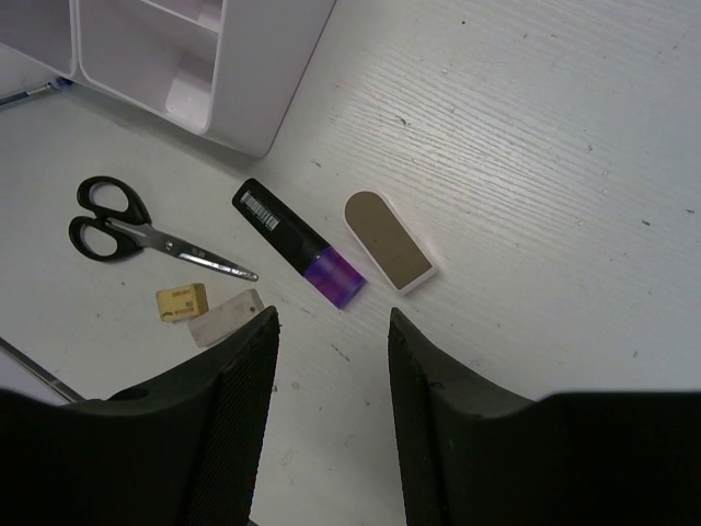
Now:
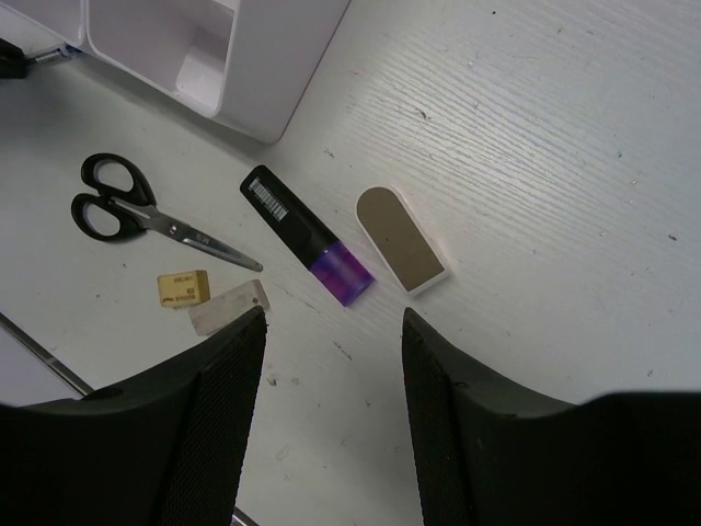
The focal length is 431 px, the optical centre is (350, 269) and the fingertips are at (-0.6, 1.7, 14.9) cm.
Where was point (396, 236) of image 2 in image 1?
[384, 237]
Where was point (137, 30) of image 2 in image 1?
[126, 57]
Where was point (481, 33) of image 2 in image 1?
[452, 42]
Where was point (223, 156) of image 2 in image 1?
[215, 172]
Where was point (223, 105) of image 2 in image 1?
[213, 122]
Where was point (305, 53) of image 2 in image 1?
[287, 69]
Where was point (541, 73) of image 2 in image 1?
[512, 76]
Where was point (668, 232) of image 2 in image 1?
[642, 218]
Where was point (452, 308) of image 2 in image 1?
[443, 304]
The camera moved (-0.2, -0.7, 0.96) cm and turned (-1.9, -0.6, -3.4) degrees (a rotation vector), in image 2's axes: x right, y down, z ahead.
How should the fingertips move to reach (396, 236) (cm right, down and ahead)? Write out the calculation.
In image 1: (384, 237)
Lens distortion: small
Corrected for the turn = (384, 237) rotated by (1.9, 0.6, 3.4) degrees = (391, 225)
Parallax in y = 225 − 236 = -11 px
Pixels from centre = 225 − 269 = -44 px
Depth = (focal length × move down − pixels from centre × move ahead) ÷ parallax = (431 × (-0.7) − (-44) × 0.96) ÷ (-11) = (-301.7 − (-42.24)) ÷ (-11) = -259.46 ÷ (-11) = 23.6 cm
Right of the camera = (x − centre x) × depth ÷ focal length = (396 − 350) × 23.6 ÷ 431 = 2.5 cm
Down from the camera = (y − centre y) × depth ÷ focal length = (236 − 269) × 23.6 ÷ 431 = -1.8 cm
From the fingertips = (right, down, depth) − fingertips = (2.5, -1.8, 23.6) − (-0.6, 1.7, 14.9) = (3.1, -3.5, 8.7) cm
Between the fingers? no
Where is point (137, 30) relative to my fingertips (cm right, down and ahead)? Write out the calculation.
In image 1: (126, 57)
Lens distortion: small
Corrected for the turn = (126, 57) rotated by (1.9, 0.6, 3.4) degrees = (141, 27)
Parallax in x = 141 − 137 = 4 px, too small to triangulate
Depth by eye ≈ 25.1 cm
Right of the camera ≈ -12.6 cm
Down from the camera ≈ -14.2 cm
From the fingertips = (right, down, depth) − fingertips = (-12.6, -14.2, 25.1) − (-0.6, 1.7, 14.9) = (-12.0, -15.9, 10.2) cm
Between the fingers? no
